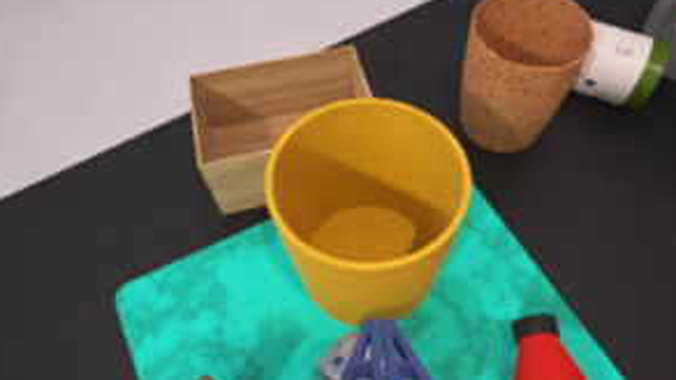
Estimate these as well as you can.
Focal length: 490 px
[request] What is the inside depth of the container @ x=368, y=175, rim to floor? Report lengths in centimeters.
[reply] 11.2 cm
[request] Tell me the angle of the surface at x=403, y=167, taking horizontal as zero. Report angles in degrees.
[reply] 87 degrees
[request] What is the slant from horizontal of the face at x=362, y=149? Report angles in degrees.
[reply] 87 degrees
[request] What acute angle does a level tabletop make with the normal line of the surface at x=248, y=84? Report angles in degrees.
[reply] 0 degrees
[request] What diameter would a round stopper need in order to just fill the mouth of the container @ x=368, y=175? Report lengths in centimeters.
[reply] 10.8 cm
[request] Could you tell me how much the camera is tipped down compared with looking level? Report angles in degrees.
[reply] 57 degrees
